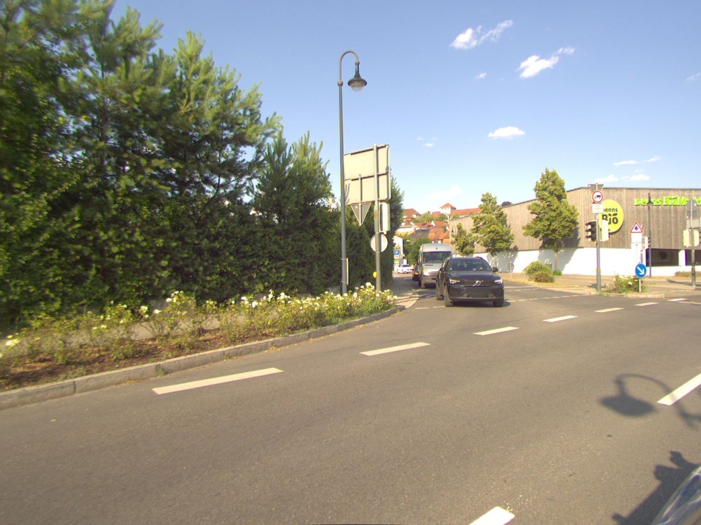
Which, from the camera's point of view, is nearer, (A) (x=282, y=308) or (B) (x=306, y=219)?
(A) (x=282, y=308)

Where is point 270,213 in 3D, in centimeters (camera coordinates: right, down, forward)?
(-225, -133, 1223)

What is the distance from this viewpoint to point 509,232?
53779 millimetres

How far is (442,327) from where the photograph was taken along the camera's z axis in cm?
954

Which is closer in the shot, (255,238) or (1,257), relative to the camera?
(1,257)

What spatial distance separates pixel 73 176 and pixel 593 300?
50.9ft

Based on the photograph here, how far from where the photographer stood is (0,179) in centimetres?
741

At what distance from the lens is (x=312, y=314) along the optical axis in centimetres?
830

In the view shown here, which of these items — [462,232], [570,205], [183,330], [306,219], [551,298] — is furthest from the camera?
[462,232]

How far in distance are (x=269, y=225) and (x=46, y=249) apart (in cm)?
583

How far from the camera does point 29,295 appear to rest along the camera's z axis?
25.2 feet

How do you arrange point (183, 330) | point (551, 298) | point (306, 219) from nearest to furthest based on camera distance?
point (183, 330), point (306, 219), point (551, 298)

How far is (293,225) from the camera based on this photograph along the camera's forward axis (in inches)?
542

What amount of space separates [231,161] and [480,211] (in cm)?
5494

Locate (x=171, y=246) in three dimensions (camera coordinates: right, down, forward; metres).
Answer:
(-3.96, -0.34, 9.65)

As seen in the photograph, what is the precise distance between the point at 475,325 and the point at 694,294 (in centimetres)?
1464

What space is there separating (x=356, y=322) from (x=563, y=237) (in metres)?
35.7

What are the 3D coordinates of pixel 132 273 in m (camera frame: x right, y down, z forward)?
(-4.60, 0.23, 9.27)

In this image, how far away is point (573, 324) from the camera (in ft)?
31.9

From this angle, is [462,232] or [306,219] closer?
[306,219]

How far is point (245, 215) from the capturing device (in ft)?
37.4

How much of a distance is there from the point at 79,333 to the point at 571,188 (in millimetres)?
45158

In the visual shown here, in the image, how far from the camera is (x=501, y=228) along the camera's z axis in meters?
48.5
